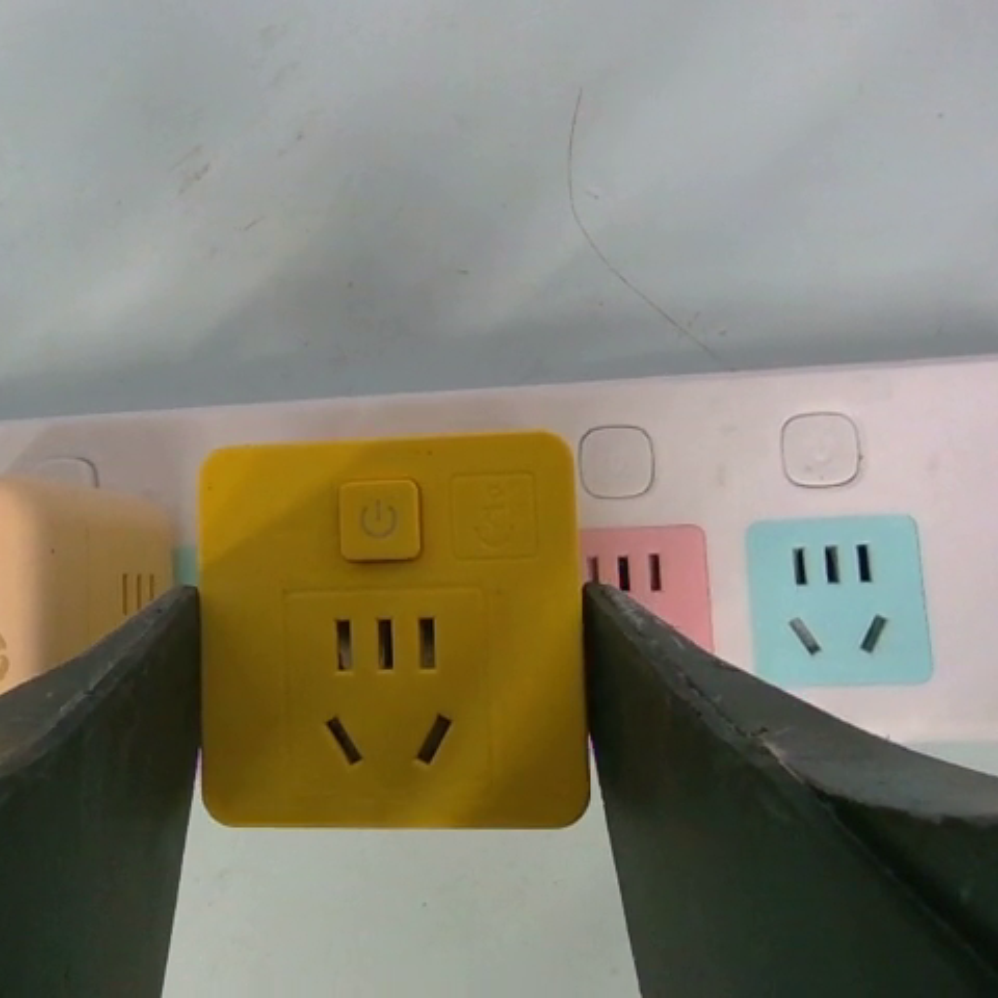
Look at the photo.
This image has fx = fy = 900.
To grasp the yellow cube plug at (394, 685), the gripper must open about 0.056 meters.
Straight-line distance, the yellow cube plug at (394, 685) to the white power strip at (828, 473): 0.109 meters.
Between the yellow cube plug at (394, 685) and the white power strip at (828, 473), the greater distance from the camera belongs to the white power strip.
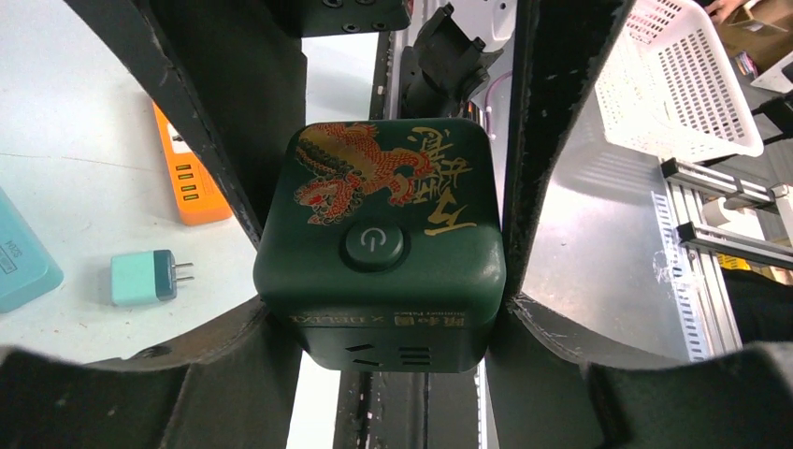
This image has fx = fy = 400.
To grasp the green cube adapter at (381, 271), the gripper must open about 0.055 meters.
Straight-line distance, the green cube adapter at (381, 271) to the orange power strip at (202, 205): 0.332 meters.
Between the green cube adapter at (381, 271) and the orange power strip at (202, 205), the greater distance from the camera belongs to the orange power strip.
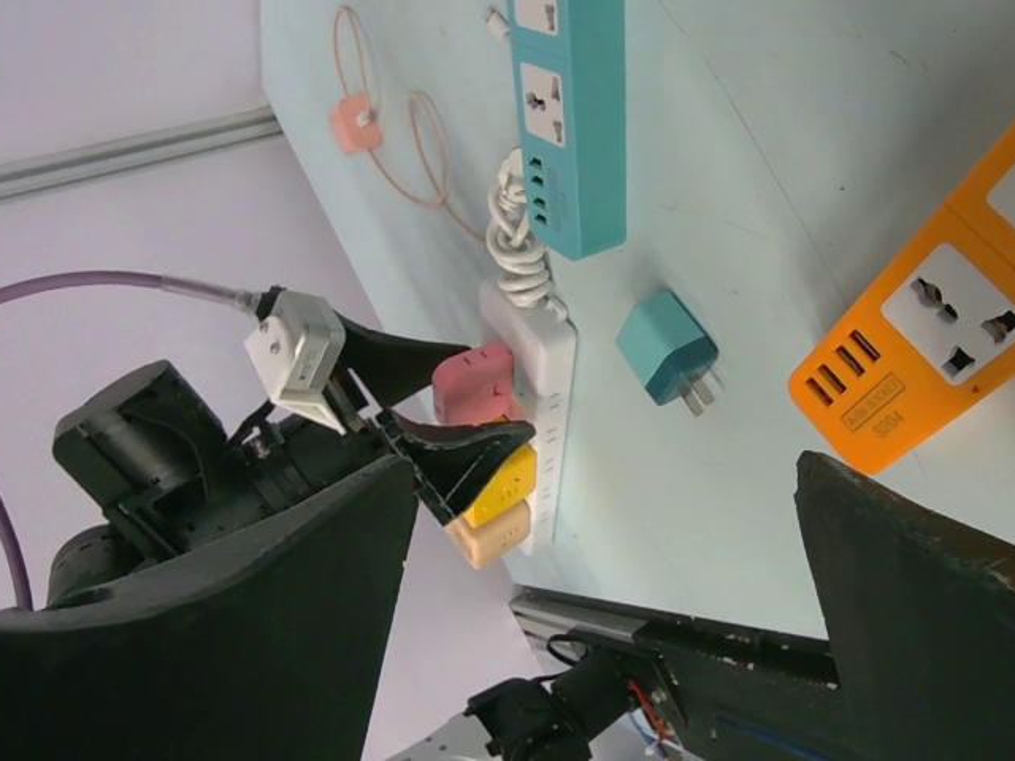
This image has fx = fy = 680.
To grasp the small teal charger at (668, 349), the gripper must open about 0.043 meters.
